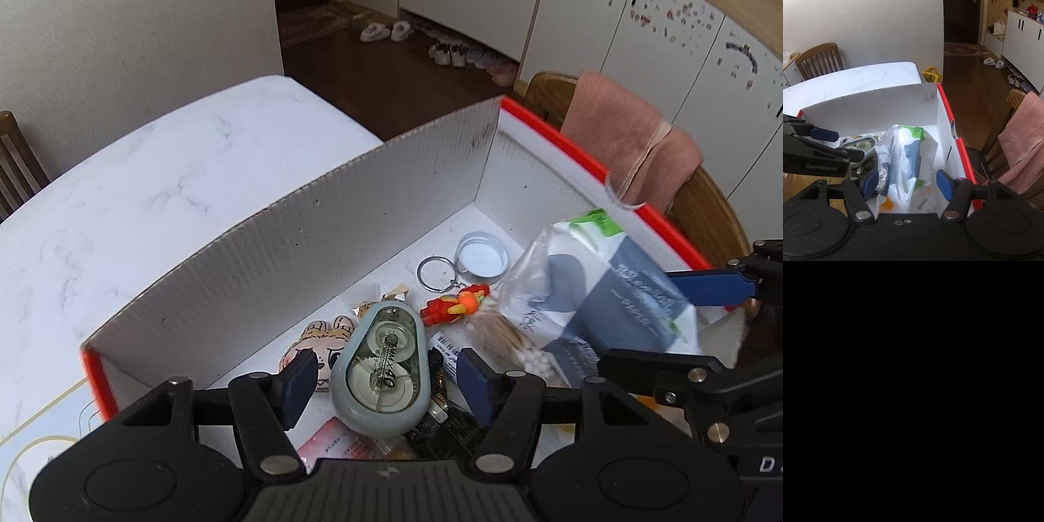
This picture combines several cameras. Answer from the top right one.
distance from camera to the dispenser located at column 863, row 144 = 251 mm
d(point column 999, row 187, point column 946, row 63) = 2171 mm
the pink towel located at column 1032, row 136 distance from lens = 304 mm
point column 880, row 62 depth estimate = 1175 mm
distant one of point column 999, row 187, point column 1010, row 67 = Point column 1010, row 67
